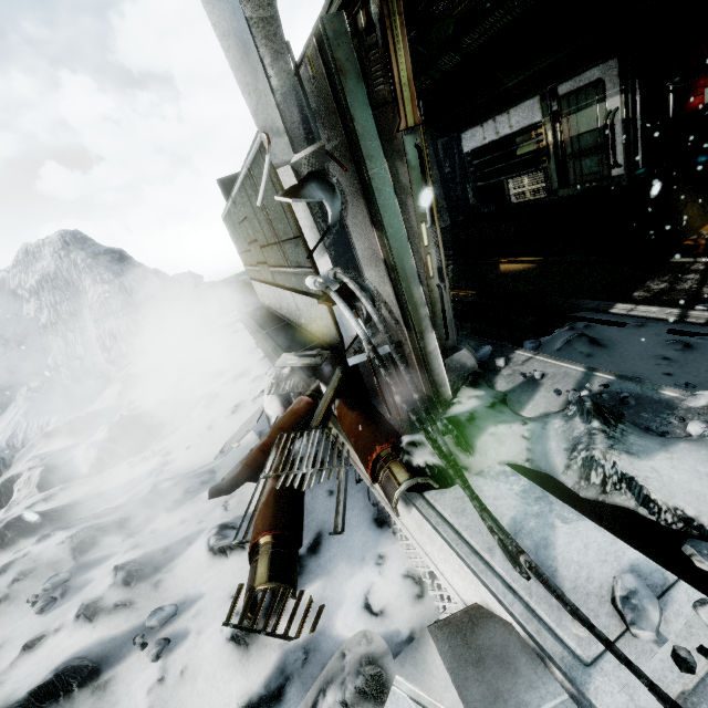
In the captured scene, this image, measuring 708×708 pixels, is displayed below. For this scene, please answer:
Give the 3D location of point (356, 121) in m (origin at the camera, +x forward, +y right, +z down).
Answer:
(2.19, 0.02, -1.44)

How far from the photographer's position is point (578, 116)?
8656 millimetres

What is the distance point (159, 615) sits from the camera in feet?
7.20

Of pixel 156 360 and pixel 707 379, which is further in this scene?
pixel 156 360

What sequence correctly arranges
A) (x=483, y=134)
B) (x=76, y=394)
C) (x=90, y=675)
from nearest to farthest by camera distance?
(x=90, y=675) < (x=76, y=394) < (x=483, y=134)

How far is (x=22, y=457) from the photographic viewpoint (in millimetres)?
6848

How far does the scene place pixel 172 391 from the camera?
674cm

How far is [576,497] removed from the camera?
1850mm

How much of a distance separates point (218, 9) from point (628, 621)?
2845mm

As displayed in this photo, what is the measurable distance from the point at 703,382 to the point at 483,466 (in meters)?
1.97

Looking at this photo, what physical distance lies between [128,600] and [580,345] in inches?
173

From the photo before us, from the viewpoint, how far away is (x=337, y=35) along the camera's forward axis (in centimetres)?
204

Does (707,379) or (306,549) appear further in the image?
(707,379)

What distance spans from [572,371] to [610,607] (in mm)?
1803

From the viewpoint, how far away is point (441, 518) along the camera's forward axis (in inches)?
79.4

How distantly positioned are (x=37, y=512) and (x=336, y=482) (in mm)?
3574

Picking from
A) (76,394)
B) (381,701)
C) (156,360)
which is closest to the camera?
(381,701)

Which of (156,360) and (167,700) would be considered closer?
(167,700)

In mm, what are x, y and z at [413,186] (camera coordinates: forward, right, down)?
(2320, 388, -1099)

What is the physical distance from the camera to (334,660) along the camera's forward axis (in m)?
1.83

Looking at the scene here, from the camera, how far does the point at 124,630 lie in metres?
2.22

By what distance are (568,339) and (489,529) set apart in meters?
2.80

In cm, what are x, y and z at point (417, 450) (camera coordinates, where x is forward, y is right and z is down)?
(229, 41, 63)
